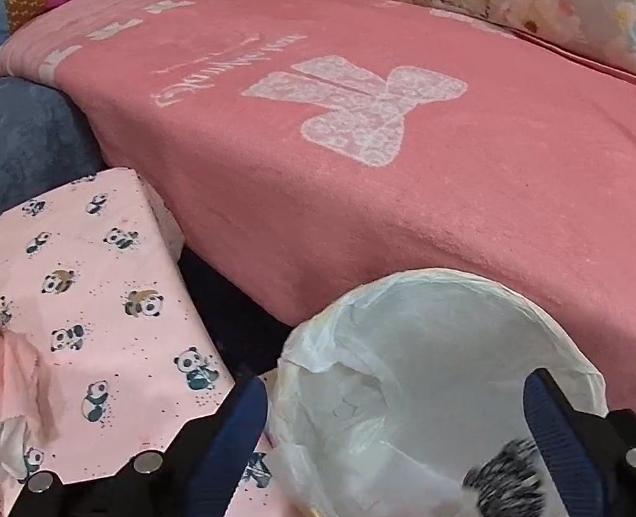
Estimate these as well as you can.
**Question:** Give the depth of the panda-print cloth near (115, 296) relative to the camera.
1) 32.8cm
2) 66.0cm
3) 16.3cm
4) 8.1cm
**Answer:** 1

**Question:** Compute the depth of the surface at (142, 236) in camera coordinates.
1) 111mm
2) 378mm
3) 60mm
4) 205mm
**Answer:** 2

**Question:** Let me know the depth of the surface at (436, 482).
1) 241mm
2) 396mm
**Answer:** 2

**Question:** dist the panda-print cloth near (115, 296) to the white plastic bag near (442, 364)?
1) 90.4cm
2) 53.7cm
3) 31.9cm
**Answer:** 3

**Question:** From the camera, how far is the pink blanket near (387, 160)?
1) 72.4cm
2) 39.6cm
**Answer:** 2

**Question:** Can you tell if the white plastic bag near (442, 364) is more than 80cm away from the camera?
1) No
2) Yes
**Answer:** 1

